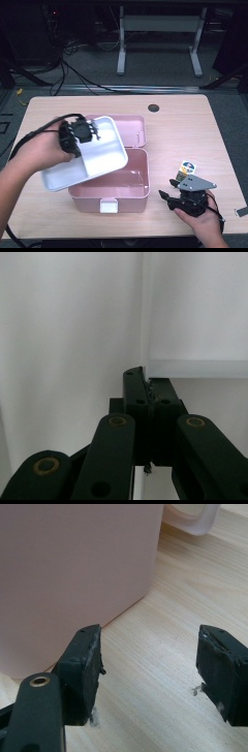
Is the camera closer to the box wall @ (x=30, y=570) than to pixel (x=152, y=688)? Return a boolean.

true

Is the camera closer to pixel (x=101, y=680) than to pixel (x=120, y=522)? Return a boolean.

false

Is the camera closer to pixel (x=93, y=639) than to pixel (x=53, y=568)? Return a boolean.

true

